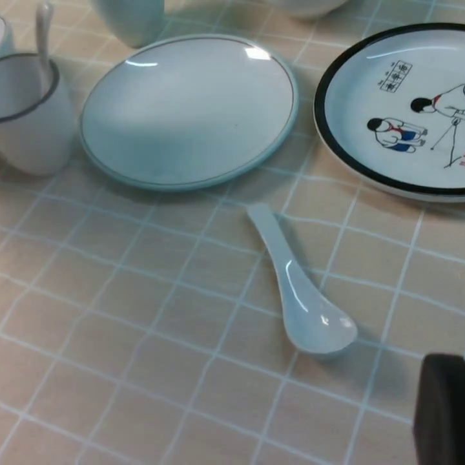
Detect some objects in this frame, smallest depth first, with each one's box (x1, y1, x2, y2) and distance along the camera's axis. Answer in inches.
white ceramic spoon: [247, 204, 358, 358], 14.8 in
white ceramic spoon: [35, 2, 54, 97], 16.5 in
white plate: [81, 35, 299, 191], 19.8 in

